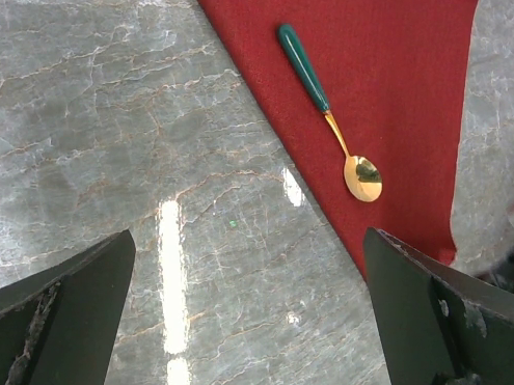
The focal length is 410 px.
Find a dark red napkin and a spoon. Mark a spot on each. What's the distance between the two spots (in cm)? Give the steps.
Dark red napkin: at (378, 9), depth ≈ 40.7 cm
Spoon: at (362, 176), depth ≈ 39.4 cm
Offset in the image plane ≈ 17.0 cm
Depth offset = 40.7 − 39.4 = 1.3 cm
Distance = √(offset in the image plane² + depth offset²) = √(17.0² + 1.3²) = 17.0 cm
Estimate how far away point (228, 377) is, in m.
0.347
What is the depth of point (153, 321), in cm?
31.1
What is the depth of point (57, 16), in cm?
26.6
